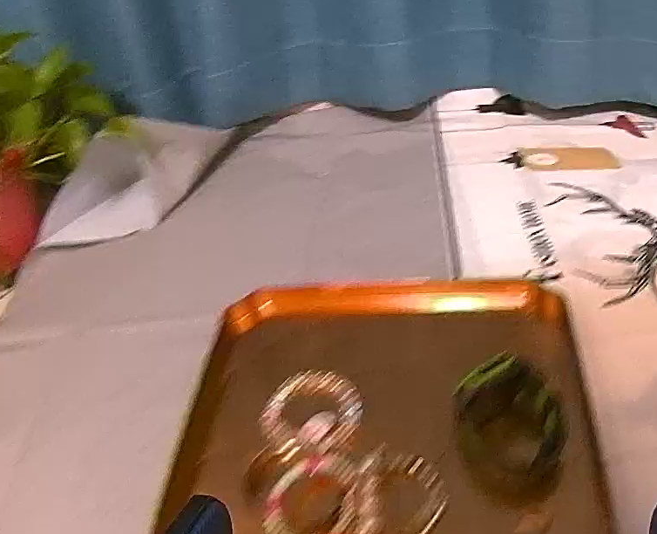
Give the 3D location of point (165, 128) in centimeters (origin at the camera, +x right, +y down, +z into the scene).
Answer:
(-19.7, -16.6, 60.6)

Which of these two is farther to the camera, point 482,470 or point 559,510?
point 482,470

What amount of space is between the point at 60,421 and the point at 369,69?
1.735 feet

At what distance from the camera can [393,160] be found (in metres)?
0.61

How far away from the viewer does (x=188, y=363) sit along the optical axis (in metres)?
0.40

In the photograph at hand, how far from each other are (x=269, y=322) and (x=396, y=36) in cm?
40.1

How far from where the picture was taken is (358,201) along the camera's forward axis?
1.783 feet

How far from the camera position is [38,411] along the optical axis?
0.40 m

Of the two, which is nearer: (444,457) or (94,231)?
(444,457)

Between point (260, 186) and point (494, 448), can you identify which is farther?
point (260, 186)

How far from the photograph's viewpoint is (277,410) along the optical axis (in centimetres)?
34.0

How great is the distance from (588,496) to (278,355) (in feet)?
0.76

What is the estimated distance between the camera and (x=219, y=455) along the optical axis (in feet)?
1.06

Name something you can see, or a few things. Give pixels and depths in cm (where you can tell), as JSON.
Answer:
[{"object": "orange tray", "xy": [391, 298], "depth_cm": 40.0}, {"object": "dark green-trimmed watch", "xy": [509, 430], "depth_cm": 28.0}, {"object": "beaded bracelets", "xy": [348, 478]}]

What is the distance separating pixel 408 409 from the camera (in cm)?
32.2

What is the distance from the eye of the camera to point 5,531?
306mm

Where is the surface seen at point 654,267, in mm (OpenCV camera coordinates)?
(261, -7, 377)

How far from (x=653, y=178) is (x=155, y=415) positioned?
52.4 cm
